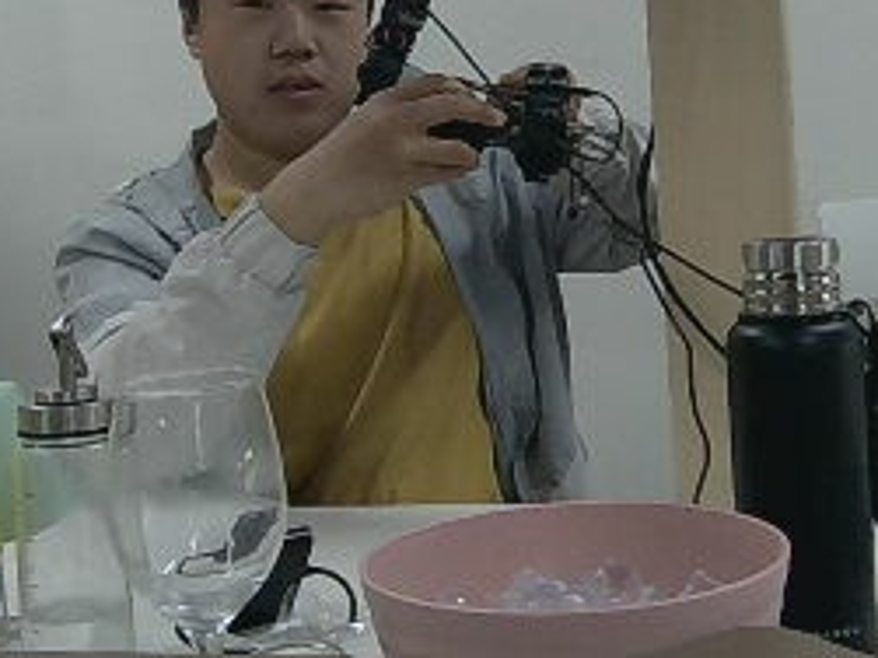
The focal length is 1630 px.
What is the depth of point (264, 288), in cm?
118.6
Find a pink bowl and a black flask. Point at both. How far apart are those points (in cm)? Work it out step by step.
Pink bowl: at (445, 561), depth ≈ 80.7 cm
Black flask: at (795, 344), depth ≈ 81.5 cm
Gap across the image ≈ 20.5 cm
Depth gap = 81.5 - 80.7 = 0.8 cm
Total distance = sqrt(gap across the image^2 + depth gap^2) = sqrt(20.5^2 + 0.8^2) = 20.5 cm
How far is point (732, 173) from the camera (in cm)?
114.4
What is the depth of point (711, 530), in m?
0.80
